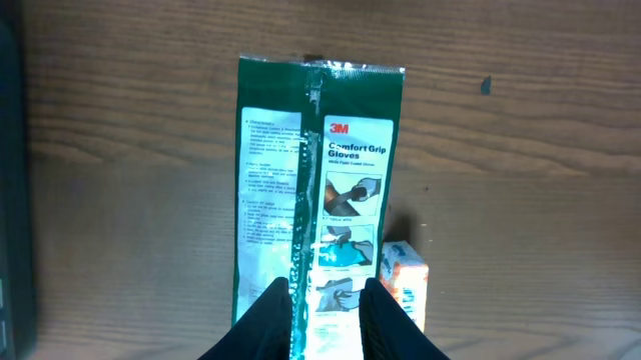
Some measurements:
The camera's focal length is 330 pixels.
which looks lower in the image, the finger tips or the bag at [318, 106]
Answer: the finger tips
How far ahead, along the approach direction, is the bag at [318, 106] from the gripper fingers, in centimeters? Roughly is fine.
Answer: 21
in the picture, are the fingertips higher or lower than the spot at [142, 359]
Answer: higher
